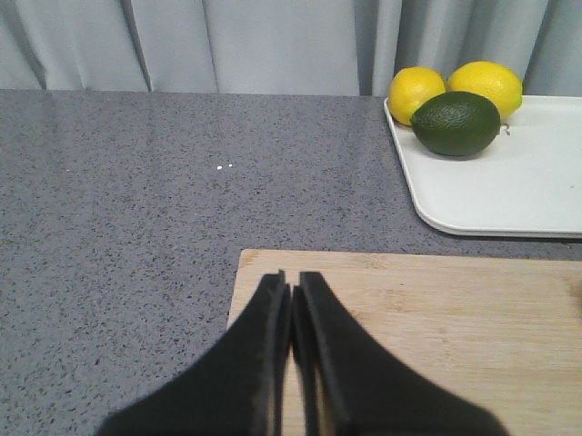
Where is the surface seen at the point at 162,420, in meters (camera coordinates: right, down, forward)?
(-0.017, 0.029, 0.058)

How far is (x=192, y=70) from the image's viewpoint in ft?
1.94

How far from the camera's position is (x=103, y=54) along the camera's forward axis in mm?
573

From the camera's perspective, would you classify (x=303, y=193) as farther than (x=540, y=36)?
No

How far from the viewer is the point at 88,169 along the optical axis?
18.02 inches

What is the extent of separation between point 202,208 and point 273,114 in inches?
7.87

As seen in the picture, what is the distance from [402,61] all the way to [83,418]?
54.9 cm

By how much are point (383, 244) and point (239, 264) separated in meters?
0.12

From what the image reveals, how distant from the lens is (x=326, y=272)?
0.32 m

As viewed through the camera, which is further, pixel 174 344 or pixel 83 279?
pixel 83 279

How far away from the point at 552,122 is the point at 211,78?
1.418 feet

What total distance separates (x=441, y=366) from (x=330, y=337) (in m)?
0.21

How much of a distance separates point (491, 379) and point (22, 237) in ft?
1.20

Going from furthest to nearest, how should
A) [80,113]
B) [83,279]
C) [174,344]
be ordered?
[80,113] → [83,279] → [174,344]

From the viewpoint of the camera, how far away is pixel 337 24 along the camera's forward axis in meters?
0.56

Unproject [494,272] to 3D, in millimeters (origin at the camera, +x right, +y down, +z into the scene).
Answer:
(147, 54, 326)

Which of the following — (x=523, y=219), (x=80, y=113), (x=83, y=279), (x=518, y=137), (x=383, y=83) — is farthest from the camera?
(x=383, y=83)

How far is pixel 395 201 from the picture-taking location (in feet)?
1.37

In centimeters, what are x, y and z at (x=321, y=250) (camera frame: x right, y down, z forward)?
(2.4, 4.3, 36.3)

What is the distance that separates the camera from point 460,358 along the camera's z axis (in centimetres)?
26.9

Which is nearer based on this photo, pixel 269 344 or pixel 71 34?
pixel 269 344

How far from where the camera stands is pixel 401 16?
1.895ft

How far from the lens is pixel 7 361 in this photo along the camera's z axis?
11.08 inches
